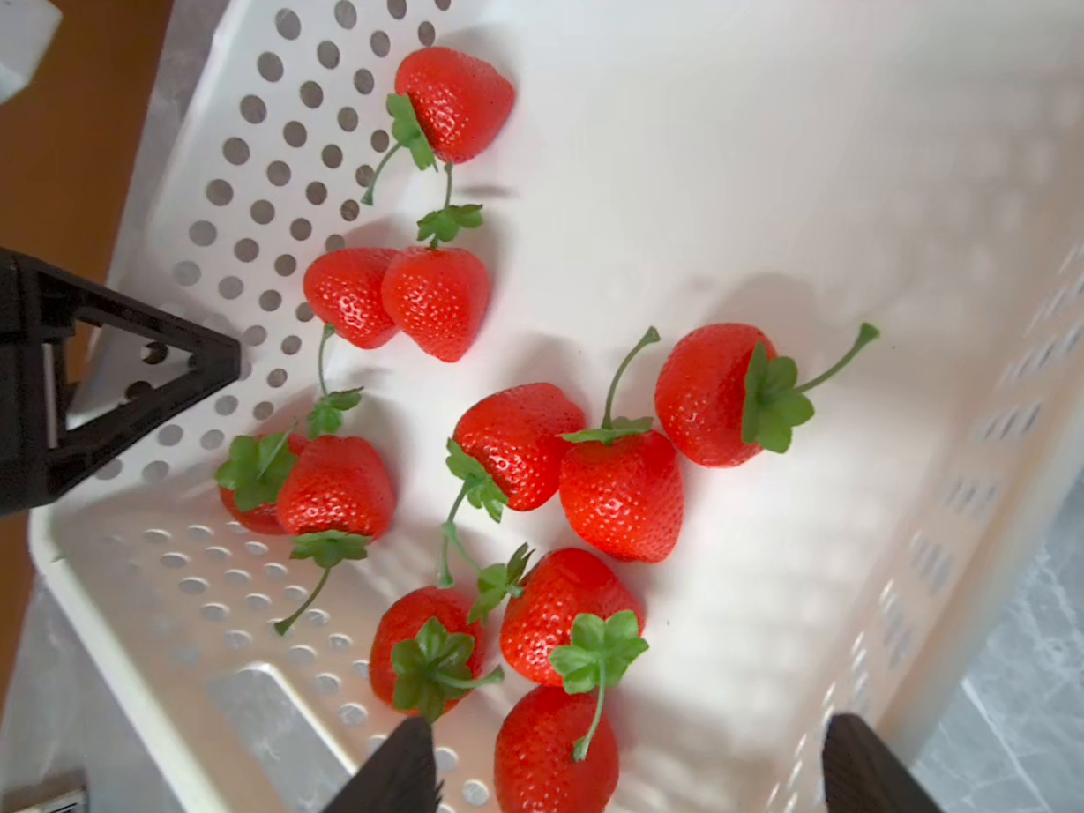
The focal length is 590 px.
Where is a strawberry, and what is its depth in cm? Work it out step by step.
Position in the image: (427, 649)
Edge pixels: (394, 604), (456, 703)
Span in the image = sqrt((456 - 394)^2 + (703 - 604)^2) = 117 px
Physical span ≈ 3.8 cm
Distance from the camera = focal length * physical span / span in the image = 590 * 3.8 / 117 = 19.2 cm
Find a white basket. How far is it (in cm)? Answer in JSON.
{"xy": [944, 142], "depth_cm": 17.5}
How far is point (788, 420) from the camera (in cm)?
16.5
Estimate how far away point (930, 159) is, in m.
0.176
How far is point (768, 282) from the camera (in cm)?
19.3
